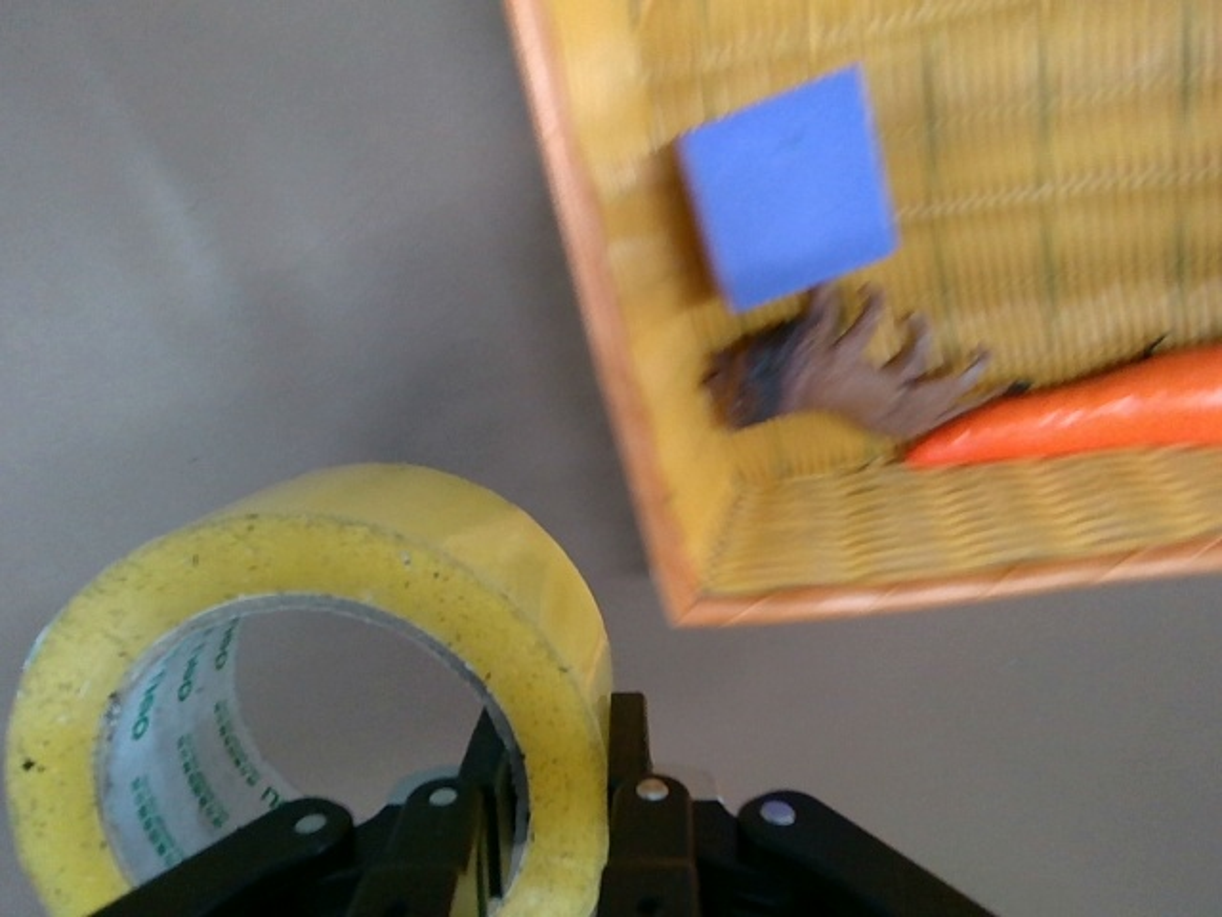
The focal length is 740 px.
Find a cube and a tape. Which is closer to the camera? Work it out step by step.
Cube: at (787, 180), depth ≈ 24.3 cm
Tape: at (134, 763), depth ≈ 12.9 cm
Comparison: 12.9 < 24.3
Answer: tape
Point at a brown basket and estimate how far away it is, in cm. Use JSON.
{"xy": [1051, 132], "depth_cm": 28.7}
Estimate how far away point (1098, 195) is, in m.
0.294
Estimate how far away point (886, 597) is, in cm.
29.9
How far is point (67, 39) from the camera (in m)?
0.307
